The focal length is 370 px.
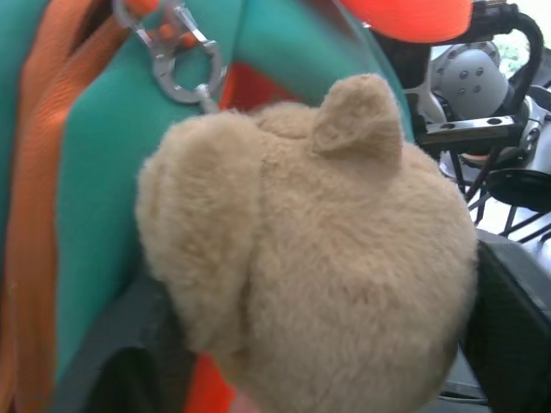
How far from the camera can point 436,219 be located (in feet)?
0.244

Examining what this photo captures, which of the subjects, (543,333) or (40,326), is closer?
(543,333)

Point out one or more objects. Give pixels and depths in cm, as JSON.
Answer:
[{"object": "plush toy", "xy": [307, 289], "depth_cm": 6.9}]

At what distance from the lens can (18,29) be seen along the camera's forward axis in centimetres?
9.1

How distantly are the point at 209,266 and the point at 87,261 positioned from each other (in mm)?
26

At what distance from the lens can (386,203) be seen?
0.074 m

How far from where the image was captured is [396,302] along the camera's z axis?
67mm

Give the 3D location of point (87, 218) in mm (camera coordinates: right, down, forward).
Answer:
(-37, 2, 73)

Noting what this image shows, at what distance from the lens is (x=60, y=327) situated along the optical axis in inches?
3.02

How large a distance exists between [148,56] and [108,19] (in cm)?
1.6

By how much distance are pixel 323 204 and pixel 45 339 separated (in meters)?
0.070

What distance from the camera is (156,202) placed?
0.223 feet

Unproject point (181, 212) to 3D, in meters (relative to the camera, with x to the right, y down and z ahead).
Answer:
(-0.017, 0.001, 0.065)

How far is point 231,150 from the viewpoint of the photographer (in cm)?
6.9

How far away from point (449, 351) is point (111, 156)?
0.259 feet

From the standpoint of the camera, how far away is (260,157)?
0.244 ft
